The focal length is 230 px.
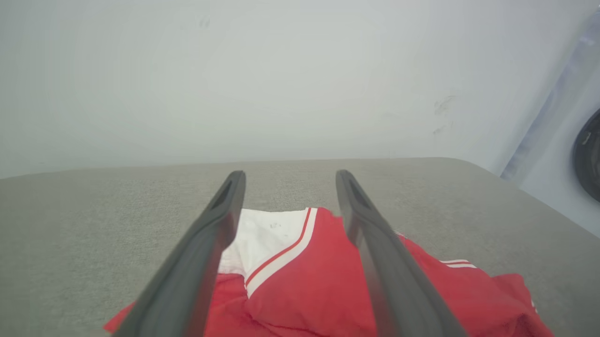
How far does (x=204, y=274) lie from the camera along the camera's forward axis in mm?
63

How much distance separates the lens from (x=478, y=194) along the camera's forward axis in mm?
456

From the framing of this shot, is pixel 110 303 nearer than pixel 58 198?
Yes

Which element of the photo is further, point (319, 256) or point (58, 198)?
point (58, 198)

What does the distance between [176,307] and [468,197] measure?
1.739 ft

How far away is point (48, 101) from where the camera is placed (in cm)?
46.4

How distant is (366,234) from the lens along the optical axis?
2.83 inches

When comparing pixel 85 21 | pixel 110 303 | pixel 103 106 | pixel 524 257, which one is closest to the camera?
pixel 110 303

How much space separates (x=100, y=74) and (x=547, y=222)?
36.83 inches

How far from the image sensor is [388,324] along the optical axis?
5.4cm

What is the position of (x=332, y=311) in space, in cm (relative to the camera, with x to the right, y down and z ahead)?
(3.0, 13.2, 19.7)

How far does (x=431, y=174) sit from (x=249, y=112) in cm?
45.8

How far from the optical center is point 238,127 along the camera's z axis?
0.601 m

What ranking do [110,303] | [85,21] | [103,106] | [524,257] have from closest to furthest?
[110,303]
[524,257]
[85,21]
[103,106]

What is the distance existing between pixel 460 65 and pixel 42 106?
3.586ft

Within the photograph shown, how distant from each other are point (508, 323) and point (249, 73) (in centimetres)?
57.7

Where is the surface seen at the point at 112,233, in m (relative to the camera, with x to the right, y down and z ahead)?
(-0.224, 0.090, 0.271)

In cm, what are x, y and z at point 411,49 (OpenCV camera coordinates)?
(31.7, -30.9, 63.0)

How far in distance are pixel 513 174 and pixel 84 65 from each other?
1.609 m

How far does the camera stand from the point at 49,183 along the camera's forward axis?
352mm

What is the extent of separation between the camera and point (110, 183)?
1.200ft

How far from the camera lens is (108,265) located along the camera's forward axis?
0.767 feet

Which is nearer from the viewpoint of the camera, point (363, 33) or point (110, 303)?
point (110, 303)
